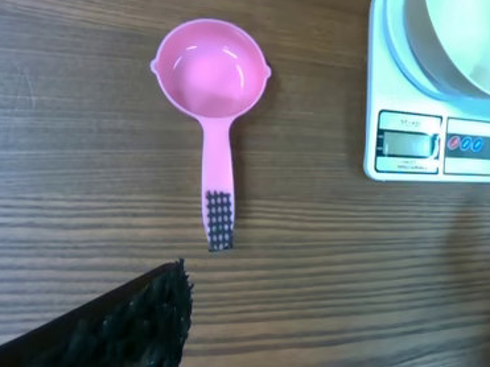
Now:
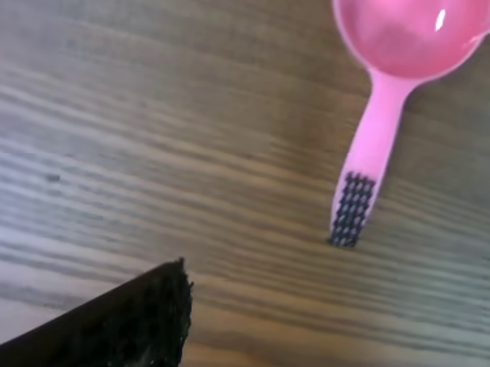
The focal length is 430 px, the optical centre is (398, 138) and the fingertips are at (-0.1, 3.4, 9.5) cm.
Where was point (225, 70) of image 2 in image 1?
[99, 157]
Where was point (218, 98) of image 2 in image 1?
[98, 178]
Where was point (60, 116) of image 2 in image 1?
out of view
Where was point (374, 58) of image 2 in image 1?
[201, 113]
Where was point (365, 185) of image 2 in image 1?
[222, 198]
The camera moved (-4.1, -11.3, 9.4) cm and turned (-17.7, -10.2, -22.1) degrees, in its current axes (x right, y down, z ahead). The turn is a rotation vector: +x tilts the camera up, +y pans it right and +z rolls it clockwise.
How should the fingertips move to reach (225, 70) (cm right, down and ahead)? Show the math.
Match in image 1: (99, 157)
Lens distortion: small
With the camera's turn undone = (99, 157) rotated by (17.7, 10.2, 22.1) degrees = (222, -70)
Parallax in y = -70 − 70 = -140 px
Pixels from centre = -70 − 138 = -208 px
Depth = (focal length × move down − pixels from centre × move ahead) ÷ parallax = (430 × (-11.3) − (-208) × 9.4) ÷ (-140) = (-4859 − (-1955.2)) ÷ (-140) = -2903.8 ÷ (-140) = 20.7 cm
Right of the camera = (x − centre x) × depth ÷ focal length = (225 − 398) × 20.7 ÷ 430 = -8.3 cm
Down from the camera = (y − centre y) × depth ÷ focal length = (70 − 138) × 20.7 ÷ 430 = -3.3 cm
From the fingertips = (right, down, depth) − fingertips = (-8.3, -3.3, 20.7) − (-0.1, 3.4, 9.5) = (-8.2, -6.7, 11.2) cm
Between the fingers? no
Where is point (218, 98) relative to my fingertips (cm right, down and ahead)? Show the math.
Match in image 1: (98, 178)
Lens distortion: small
With the camera's turn undone = (98, 178) rotated by (17.7, 10.2, 22.1) degrees = (217, -49)
Parallax in y = -49 − 98 = -147 px
Pixels from centre = -49 − 138 = -187 px
Depth = (focal length × move down − pixels from centre × move ahead) ÷ parallax = (430 × (-11.3) − (-187) × 9.4) ÷ (-147) = (-4859 − (-1757.8)) ÷ (-147) = -3101.2 ÷ (-147) = 21.1 cm
Right of the camera = (x − centre x) × depth ÷ focal length = (218 − 398) × 21.1 ÷ 430 = -8.8 cm
Down from the camera = (y − centre y) × depth ÷ focal length = (98 − 138) × 21.1 ÷ 430 = -2.0 cm
From the fingertips = (right, down, depth) − fingertips = (-8.8, -2.0, 21.1) − (-0.1, 3.4, 9.5) = (-8.7, -5.4, 11.6) cm
Between the fingers? no
